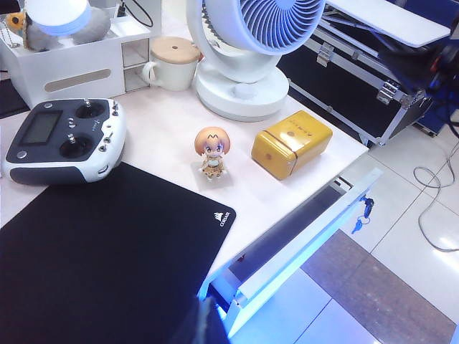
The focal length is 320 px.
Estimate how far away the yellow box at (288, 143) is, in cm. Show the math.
True span ~ 14.4 cm
Edges: (259, 164), (320, 122)
Apparent span = sqrt((320 - 259)**2 + (164 - 122)**2) = 74 px
Depth = focal length * true span / apparent span = 320 * 14.4 / 74 = 62.3 cm
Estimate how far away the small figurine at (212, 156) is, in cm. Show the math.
True span ~ 8.3 cm
Edges: (212, 127), (212, 177)
Apparent span = 177 - 127 = 50 px
Depth = focal length * true span / apparent span = 320 * 8.3 / 50 = 53.1 cm
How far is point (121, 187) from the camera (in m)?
0.508
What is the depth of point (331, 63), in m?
1.798
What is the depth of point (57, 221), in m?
0.450
